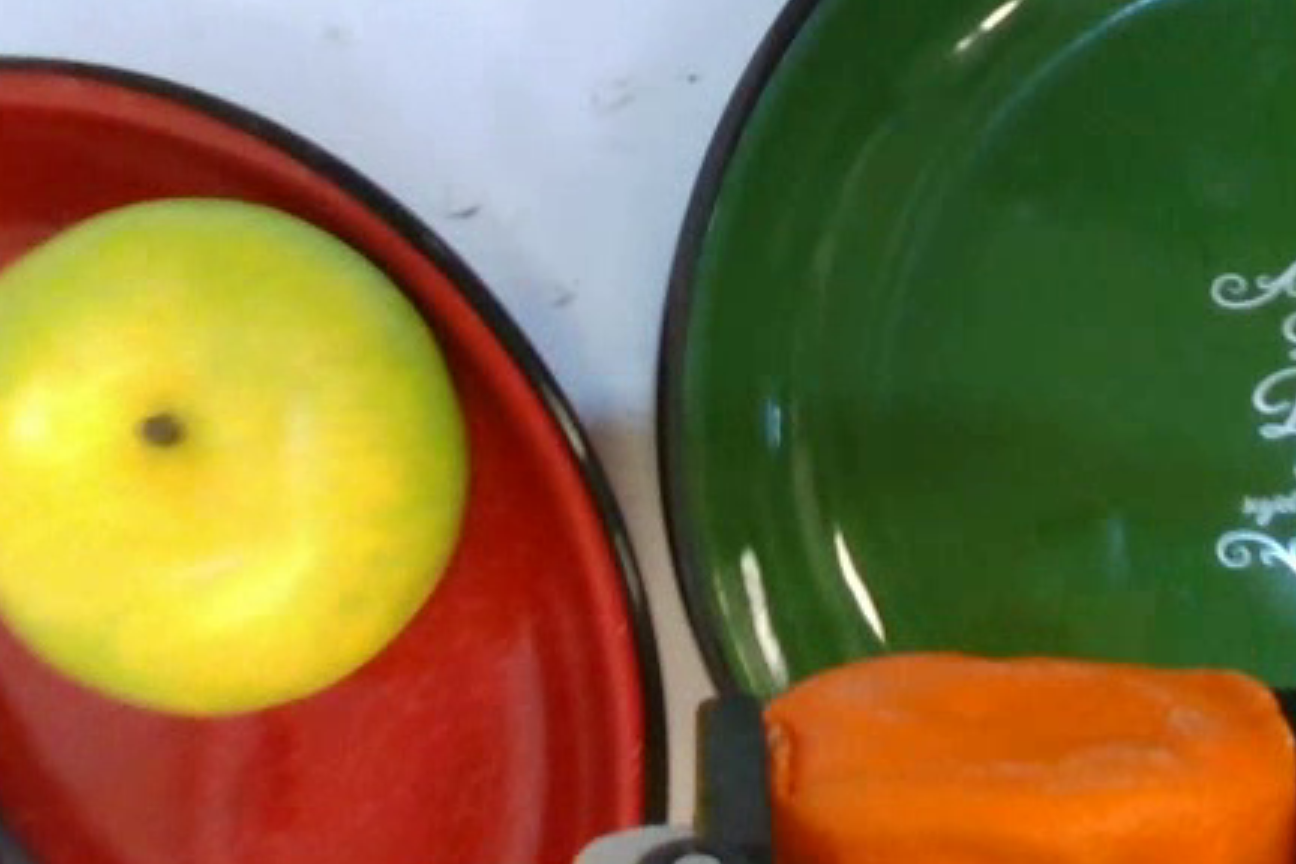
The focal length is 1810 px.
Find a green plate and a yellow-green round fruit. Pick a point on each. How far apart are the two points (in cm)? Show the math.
Green plate: pixel (1126, 109), depth ≈ 31.0 cm
Yellow-green round fruit: pixel (199, 451), depth ≈ 26.9 cm
Difference across the image ≈ 15.8 cm
Depth difference = 31.0 - 26.9 = 4.1 cm
Distance = sqrt(difference across the image^2 + depth difference^2) = sqrt(15.8^2 + 4.1^2) = 16.3 cm
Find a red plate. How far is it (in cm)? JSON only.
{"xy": [466, 745], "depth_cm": 33.1}
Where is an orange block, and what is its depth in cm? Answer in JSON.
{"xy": [1033, 856], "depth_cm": 15.5}
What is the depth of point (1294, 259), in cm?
30.6
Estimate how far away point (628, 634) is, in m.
0.294
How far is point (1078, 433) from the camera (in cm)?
31.2
